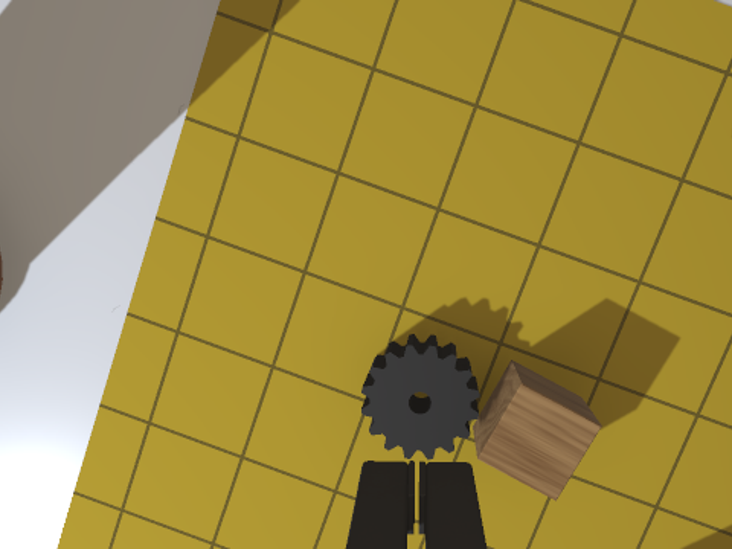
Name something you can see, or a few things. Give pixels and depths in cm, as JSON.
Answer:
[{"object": "block", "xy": [534, 430], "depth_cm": 23.9}, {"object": "gear", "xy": [420, 414], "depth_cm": 25.9}]

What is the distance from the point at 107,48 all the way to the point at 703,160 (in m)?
0.262

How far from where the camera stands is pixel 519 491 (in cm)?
28.0

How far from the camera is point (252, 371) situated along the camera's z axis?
28.7cm

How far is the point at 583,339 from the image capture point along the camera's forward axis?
26.7 centimetres

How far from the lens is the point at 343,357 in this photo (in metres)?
0.281

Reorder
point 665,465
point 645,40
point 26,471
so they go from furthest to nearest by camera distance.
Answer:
point 26,471 → point 665,465 → point 645,40

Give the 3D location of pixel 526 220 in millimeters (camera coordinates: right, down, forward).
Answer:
(70, -24, 264)

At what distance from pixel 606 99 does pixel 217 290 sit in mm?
190

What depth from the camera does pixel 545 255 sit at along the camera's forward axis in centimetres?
26.5

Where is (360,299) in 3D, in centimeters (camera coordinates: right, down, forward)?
(-0.2, 1.1, 27.7)

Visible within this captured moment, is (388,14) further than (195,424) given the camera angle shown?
No

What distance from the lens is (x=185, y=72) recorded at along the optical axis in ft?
0.900

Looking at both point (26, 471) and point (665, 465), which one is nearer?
point (665, 465)

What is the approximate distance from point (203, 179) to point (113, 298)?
70 mm

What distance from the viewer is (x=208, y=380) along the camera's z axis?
29.0cm

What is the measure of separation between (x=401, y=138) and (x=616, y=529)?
204 millimetres

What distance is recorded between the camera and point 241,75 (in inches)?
10.66
